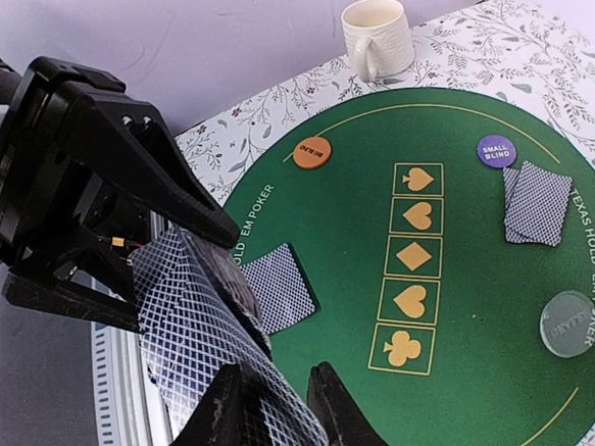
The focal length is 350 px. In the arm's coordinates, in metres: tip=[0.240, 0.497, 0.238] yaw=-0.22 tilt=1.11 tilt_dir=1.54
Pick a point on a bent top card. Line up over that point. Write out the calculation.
Bent top card: at (197, 324)
Going straight down, the gripper lands at: (274, 377)
Gap right in the picture ≈ -0.028 m
Gap up in the picture ≈ 0.019 m
Picture right, in the arm's axes = (cos(yaw), sin(yaw)) = (cos(-0.22), sin(-0.22)) = (0.976, -0.218)
Picture up, in the arm's axes = (-sin(yaw), cos(yaw)) = (0.218, 0.976)
Move = gap right * picture right + gap up * picture up = -0.028 * (0.976, -0.218) + 0.019 * (0.218, 0.976) = (-0.023, 0.025) m
Target = tip + move = (0.240, 0.497) + (-0.023, 0.025) = (0.217, 0.522) m
Distance to move = sqrt((-0.023)^2 + 0.025^2) = 0.034 m
Lined up before the move (within 0.02 m)? 0.034 >= 0.02, so no
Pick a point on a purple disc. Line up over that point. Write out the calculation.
Purple disc: at (496, 150)
Going straight down, the gripper lands at: (274, 377)
Gap right in the picture ≈ 0.191 m
Gap up in the picture ≈ 0.223 m
Picture right, in the arm's axes = (cos(yaw), sin(yaw)) = (cos(-0.22), sin(-0.22)) = (0.976, -0.218)
Picture up, in the arm's axes = (-sin(yaw), cos(yaw)) = (0.218, 0.976)
Move = gap right * picture right + gap up * picture up = 0.191 * (0.976, -0.218) + 0.223 * (0.218, 0.976) = (0.235, 0.176) m
Target = tip + move = (0.240, 0.497) + (0.235, 0.176) = (0.475, 0.673) m
Distance to move = sqrt(0.235^2 + 0.176^2) = 0.294 m
Lined up before the move (within 0.02 m)? 0.294 >= 0.02, so no
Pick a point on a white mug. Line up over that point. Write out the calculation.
White mug: at (378, 36)
Going straight down, the gripper lands at: (274, 377)
Gap right in the picture ≈ 0.101 m
Gap up in the picture ≈ 0.400 m
Picture right, in the arm's axes = (cos(yaw), sin(yaw)) = (cos(-0.22), sin(-0.22)) = (0.976, -0.218)
Picture up, in the arm's axes = (-sin(yaw), cos(yaw)) = (0.218, 0.976)
Move = gap right * picture right + gap up * picture up = 0.101 * (0.976, -0.218) + 0.400 * (0.218, 0.976) = (0.186, 0.368) m
Target = tip + move = (0.240, 0.497) + (0.186, 0.368) = (0.426, 0.865) m
Distance to move = sqrt(0.186^2 + 0.368^2) = 0.412 m
Lined up before the move (within 0.02 m)? 0.412 >= 0.02, so no
